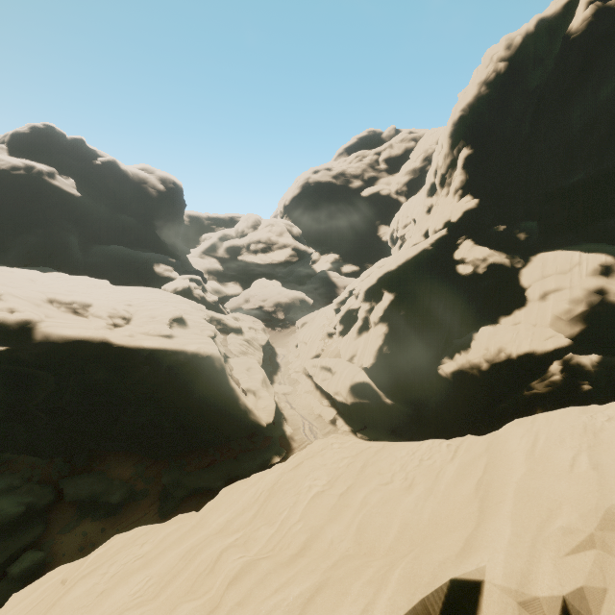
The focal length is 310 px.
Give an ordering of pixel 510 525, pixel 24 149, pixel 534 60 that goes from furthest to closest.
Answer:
pixel 24 149 → pixel 534 60 → pixel 510 525

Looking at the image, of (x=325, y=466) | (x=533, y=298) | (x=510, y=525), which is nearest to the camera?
(x=510, y=525)

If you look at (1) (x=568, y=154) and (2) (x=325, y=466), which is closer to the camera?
(2) (x=325, y=466)

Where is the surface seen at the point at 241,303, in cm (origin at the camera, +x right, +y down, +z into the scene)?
(-1476, -97, 6894)

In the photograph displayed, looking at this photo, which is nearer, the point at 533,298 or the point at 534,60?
the point at 533,298

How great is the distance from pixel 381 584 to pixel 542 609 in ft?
8.21

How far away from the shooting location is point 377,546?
7.69m

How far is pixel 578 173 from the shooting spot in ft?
109

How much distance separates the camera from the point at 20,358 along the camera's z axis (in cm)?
2073

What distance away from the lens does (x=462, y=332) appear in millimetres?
30922

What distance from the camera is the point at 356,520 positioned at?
859cm

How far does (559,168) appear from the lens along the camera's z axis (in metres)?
33.2

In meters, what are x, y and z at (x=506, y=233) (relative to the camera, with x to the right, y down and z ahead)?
(20.50, -7.66, 31.61)

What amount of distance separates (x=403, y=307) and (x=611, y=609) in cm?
2850

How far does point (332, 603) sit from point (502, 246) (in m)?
34.3

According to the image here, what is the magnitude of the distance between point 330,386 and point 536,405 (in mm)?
19189

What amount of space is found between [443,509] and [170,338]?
25.9 m

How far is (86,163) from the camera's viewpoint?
202ft

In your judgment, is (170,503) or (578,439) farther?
(170,503)

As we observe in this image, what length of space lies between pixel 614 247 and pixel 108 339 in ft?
141

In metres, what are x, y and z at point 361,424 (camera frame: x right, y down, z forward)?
(5.85, 12.59, 33.16)

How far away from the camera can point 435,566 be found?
5480 millimetres

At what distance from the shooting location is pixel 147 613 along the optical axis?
804 cm
